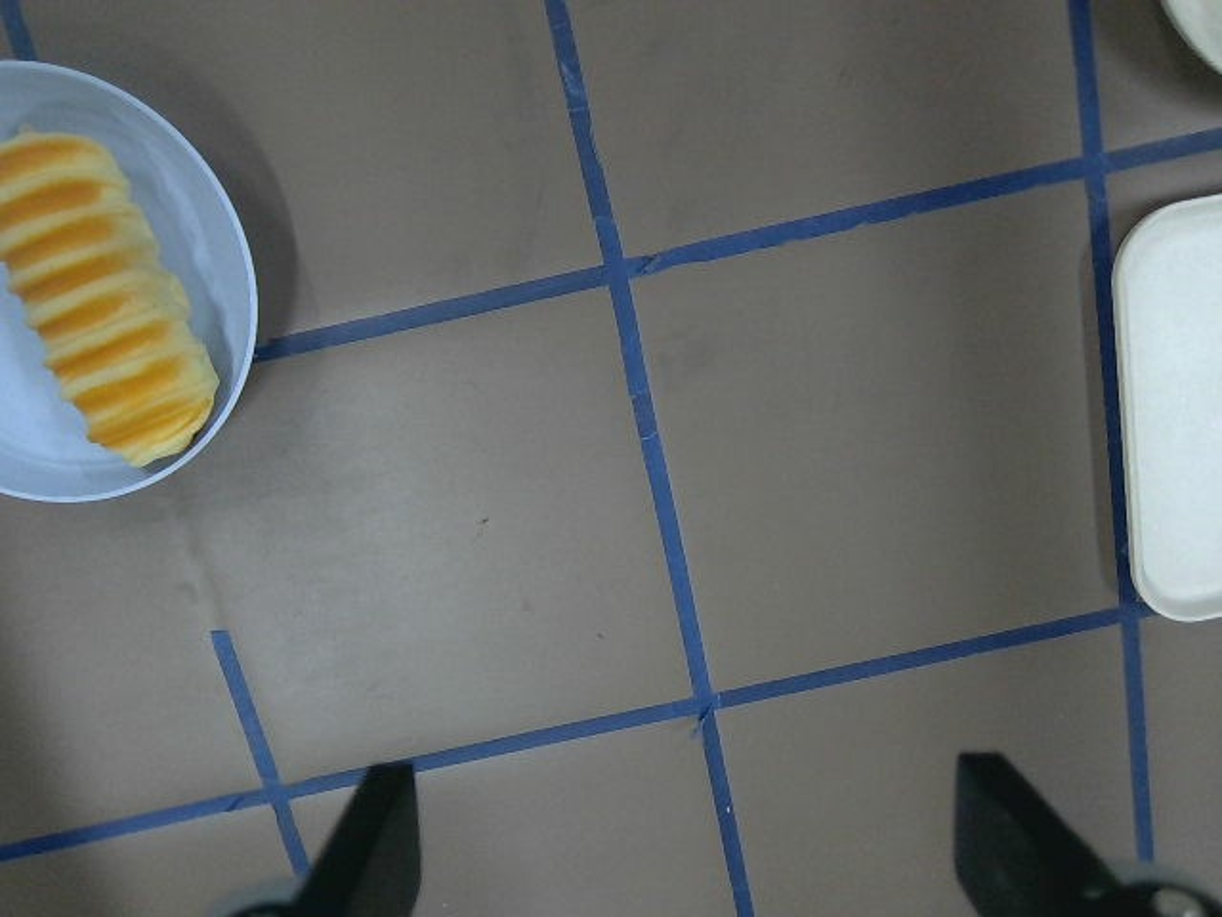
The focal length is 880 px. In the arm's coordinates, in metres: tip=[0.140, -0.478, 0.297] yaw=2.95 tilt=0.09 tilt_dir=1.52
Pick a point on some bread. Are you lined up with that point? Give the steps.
Bread: at (107, 310)
Spot straight below the gripper: (632, 466)
Error right in the image ≈ -0.231 m
Error up in the image ≈ 0.086 m
Image right, in the arm's axes = (cos(yaw), sin(yaw)) = (cos(2.95), sin(2.95)) = (-0.982, 0.190)
Image up, in the arm's axes = (-sin(yaw), cos(yaw)) = (-0.190, -0.982)
Move = error right · image right + error up · image up = -0.231 · (-0.982, 0.190) + 0.086 · (-0.190, -0.982) = (0.211, -0.128) m
New position = tip + move = (0.140, -0.478) + (0.211, -0.128) = (0.351, -0.606) m
Distance to move = √(0.211² + (-0.128)²) = 0.247 m
Lined up (within 0.02 m)? 0.247 ≥ 0.02, so no
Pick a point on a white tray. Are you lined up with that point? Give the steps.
White tray: at (1169, 262)
Spot straight below the gripper: (632, 466)
Error right in the image ≈ 0.271 m
Error up in the image ≈ 0.098 m
Image right, in the arm's axes = (cos(yaw), sin(yaw)) = (cos(2.95), sin(2.95)) = (-0.982, 0.190)
Image up, in the arm's axes = (-sin(yaw), cos(yaw)) = (-0.190, -0.982)
Move = error right · image right + error up · image up = 0.271 · (-0.982, 0.190) + 0.098 · (-0.190, -0.982) = (-0.285, -0.045) m
New position = tip + move = (0.140, -0.478) + (-0.285, -0.045) = (-0.145, -0.523) m
Distance to move = √((-0.285)² + (-0.045)²) = 0.289 m
Lined up (within 0.02 m)? 0.289 ≥ 0.02, so no
